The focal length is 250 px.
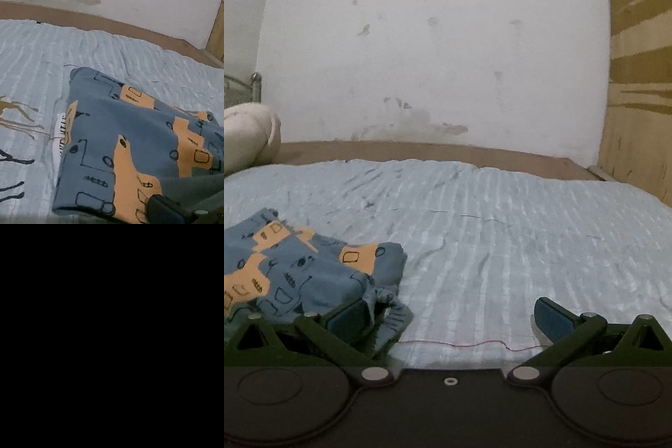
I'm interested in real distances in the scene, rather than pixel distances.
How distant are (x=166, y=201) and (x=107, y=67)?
336mm

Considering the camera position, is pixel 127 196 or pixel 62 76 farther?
pixel 62 76

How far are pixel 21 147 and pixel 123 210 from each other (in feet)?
0.314

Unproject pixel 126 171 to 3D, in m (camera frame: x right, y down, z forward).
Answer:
(0.010, 0.040, 0.165)

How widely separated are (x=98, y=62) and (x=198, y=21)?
1244 millimetres

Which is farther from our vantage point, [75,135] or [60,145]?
[60,145]

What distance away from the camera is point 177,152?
0.683 ft

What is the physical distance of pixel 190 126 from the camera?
242 mm

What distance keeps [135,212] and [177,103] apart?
269mm

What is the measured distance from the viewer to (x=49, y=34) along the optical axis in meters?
0.531

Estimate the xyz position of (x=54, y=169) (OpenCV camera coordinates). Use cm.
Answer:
(-4.0, 4.0, 16.8)

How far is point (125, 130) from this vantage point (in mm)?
203

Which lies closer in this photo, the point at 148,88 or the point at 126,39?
the point at 148,88

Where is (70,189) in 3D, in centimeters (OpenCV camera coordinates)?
(-2.3, 4.5, 13.7)

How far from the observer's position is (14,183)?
14.5 cm

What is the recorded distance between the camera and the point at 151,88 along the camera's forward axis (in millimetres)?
401

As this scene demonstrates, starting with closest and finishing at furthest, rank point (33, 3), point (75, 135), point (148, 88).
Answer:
point (75, 135)
point (148, 88)
point (33, 3)

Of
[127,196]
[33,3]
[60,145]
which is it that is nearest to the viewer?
[127,196]

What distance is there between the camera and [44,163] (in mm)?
171

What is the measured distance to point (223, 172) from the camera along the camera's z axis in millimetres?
203

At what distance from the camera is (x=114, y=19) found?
4.550 ft

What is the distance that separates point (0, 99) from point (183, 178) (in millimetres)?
192

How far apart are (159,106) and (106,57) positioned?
9.00 inches
